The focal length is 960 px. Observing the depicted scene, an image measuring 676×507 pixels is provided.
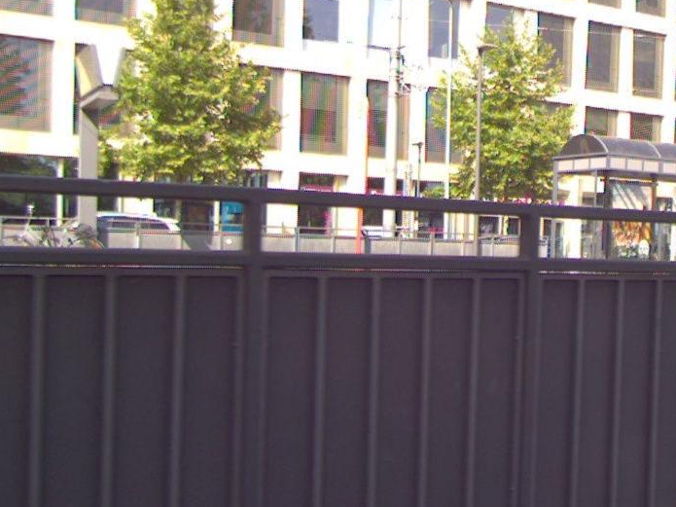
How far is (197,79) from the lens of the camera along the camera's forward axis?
2729cm

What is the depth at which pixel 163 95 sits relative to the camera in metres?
27.5

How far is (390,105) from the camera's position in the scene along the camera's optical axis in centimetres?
3183

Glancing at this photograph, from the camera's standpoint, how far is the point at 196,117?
27384 mm

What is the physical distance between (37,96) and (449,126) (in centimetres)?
1389

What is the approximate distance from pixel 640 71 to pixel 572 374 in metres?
44.5

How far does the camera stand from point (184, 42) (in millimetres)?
27073

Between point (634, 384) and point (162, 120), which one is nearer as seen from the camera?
point (634, 384)

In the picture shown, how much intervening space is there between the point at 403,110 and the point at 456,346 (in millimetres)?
37389

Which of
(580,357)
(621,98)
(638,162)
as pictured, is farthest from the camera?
(621,98)

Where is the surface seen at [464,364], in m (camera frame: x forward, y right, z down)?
(2.23, 0.30, 0.25)

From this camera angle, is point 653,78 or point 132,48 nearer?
point 132,48

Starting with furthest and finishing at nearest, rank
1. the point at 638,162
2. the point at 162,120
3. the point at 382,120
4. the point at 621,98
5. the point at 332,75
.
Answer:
the point at 621,98 > the point at 332,75 > the point at 382,120 > the point at 162,120 > the point at 638,162

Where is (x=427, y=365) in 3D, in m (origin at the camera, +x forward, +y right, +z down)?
(2.23, 0.22, 0.25)

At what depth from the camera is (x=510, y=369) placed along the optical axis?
227 centimetres

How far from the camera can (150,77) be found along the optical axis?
2693cm

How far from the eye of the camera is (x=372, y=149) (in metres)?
38.5

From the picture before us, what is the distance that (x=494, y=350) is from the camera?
2.27 meters

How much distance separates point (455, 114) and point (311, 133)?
7212mm

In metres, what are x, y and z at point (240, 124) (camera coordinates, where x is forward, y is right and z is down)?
(29.70, -2.82, -3.75)

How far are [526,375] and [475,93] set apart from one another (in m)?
31.5

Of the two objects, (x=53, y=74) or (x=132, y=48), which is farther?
(x=53, y=74)

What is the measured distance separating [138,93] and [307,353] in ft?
92.2
